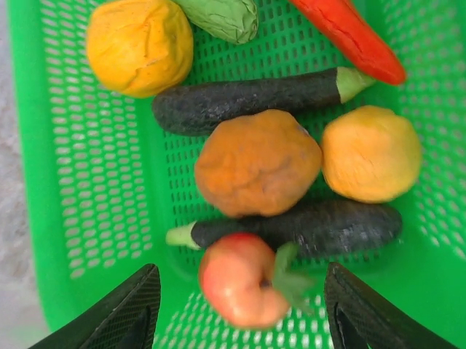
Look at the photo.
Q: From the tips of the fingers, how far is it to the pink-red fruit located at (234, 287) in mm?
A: ~66 millimeters.
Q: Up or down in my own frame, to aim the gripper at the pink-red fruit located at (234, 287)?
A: Down.
